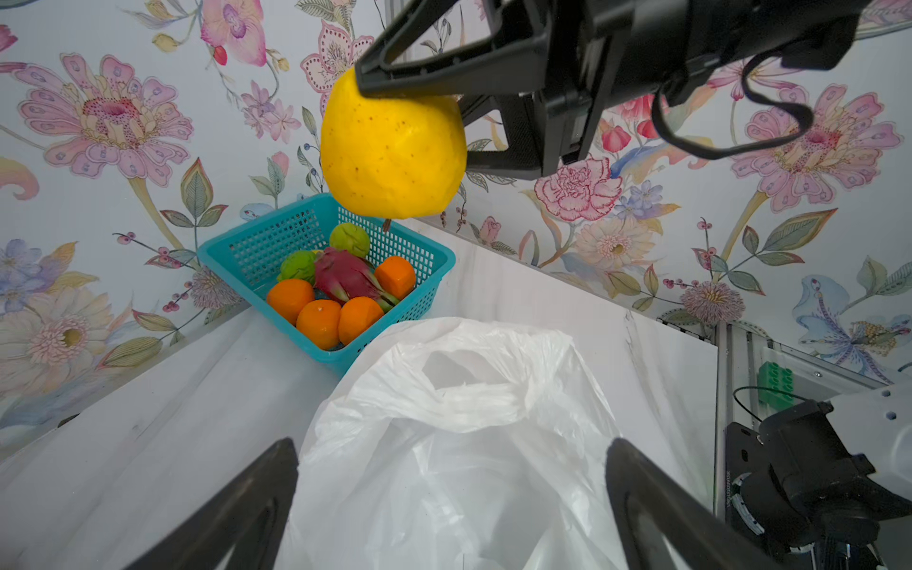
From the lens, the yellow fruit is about 6 in away.
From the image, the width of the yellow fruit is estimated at 3 in.
